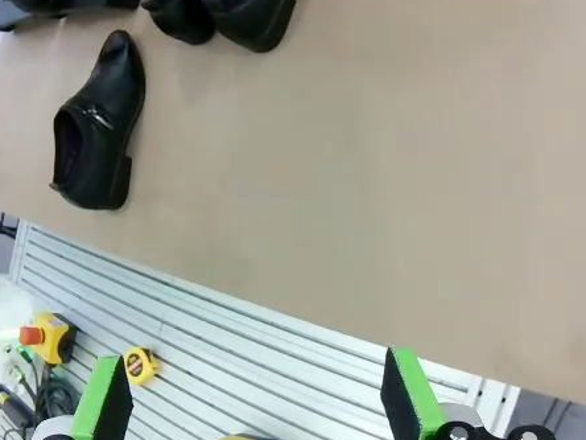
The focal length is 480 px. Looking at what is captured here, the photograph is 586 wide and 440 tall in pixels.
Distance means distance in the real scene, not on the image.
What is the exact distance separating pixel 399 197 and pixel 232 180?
19.5 centimetres

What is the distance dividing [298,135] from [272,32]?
4.81 inches

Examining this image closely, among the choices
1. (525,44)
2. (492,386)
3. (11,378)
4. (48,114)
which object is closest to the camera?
(525,44)

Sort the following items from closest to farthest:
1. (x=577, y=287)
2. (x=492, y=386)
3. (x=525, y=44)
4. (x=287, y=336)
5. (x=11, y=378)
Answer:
(x=577, y=287) → (x=525, y=44) → (x=492, y=386) → (x=287, y=336) → (x=11, y=378)

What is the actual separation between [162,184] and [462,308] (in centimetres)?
38.8

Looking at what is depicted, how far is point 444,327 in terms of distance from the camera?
0.407 m

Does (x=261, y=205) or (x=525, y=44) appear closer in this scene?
(x=525, y=44)

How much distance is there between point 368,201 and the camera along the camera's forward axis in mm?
459

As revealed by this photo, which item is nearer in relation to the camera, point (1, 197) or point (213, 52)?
point (213, 52)

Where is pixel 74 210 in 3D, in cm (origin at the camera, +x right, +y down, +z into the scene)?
(-33.1, -1.5, 67.9)

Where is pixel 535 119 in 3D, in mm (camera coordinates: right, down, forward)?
(219, -90, 389)

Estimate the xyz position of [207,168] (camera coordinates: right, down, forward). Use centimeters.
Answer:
(-10.0, -6.1, 56.0)

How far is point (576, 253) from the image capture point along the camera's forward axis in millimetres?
359

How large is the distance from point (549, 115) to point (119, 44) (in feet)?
1.842

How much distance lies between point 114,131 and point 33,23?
51.1cm

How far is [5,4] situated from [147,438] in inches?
35.17

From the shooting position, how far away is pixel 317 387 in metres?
0.600

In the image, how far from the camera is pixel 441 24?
1.446 ft

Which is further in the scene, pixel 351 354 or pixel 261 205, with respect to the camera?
pixel 351 354

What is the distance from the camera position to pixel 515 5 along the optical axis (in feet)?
1.326

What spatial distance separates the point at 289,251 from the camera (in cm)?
49.3

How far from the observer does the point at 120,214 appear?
625 mm

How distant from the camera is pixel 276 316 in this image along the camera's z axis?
64.4cm
